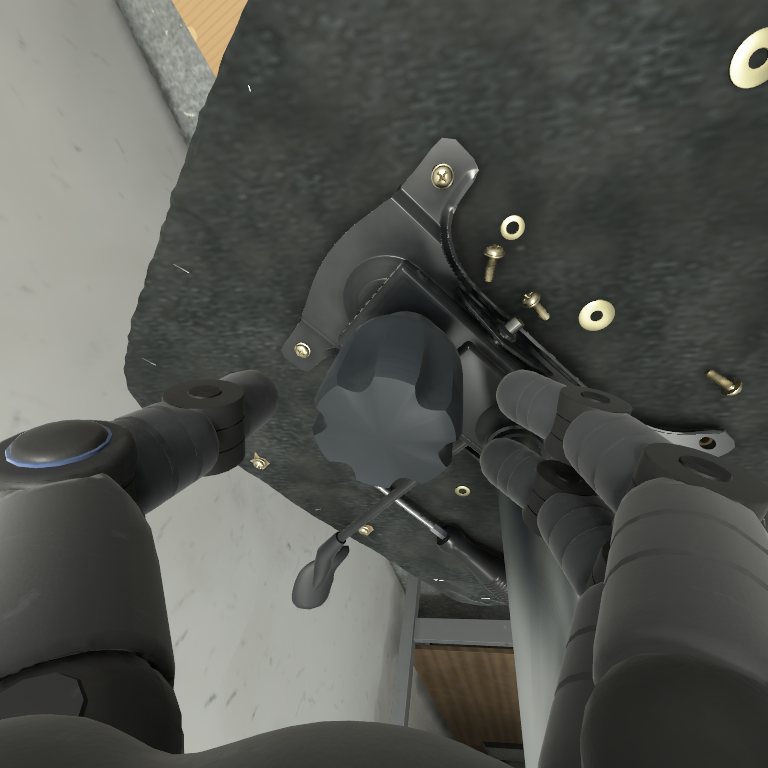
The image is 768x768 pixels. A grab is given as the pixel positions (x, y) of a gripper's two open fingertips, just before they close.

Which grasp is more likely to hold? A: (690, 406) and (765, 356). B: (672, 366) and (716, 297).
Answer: A

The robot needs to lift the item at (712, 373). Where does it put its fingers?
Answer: [[691, 361], [747, 391]]

